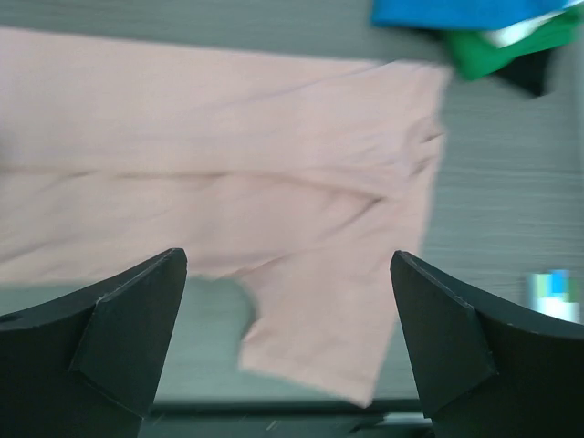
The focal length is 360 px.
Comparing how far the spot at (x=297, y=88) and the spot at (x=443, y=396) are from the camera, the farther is the spot at (x=297, y=88).
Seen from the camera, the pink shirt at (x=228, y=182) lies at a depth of 43 centimeters.
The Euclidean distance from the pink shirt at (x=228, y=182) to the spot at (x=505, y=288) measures 37 centimeters.
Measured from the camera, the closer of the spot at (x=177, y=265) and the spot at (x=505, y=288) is the spot at (x=177, y=265).
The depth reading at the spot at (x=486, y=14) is 41 centimeters.
